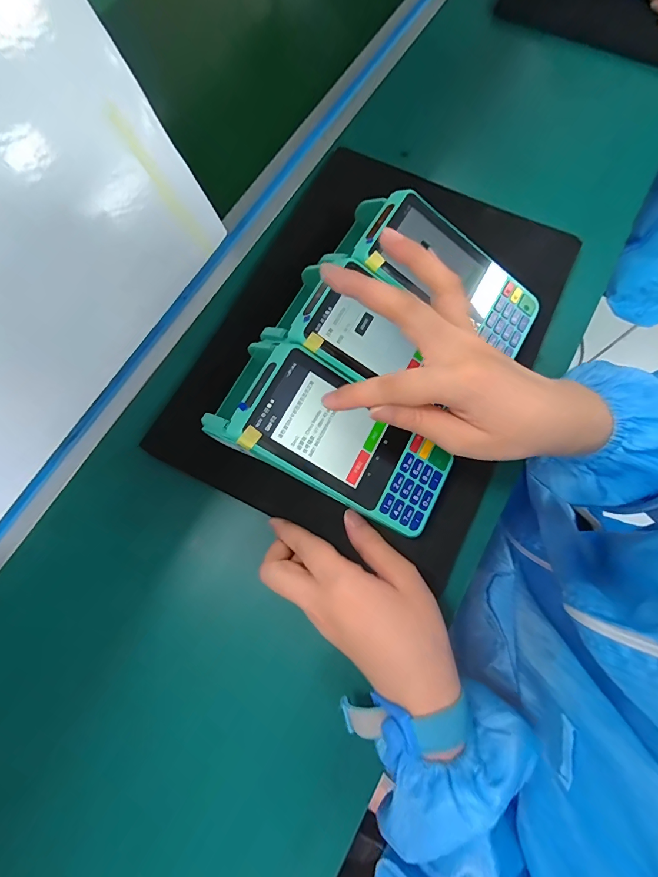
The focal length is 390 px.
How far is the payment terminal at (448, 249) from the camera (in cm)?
31.9
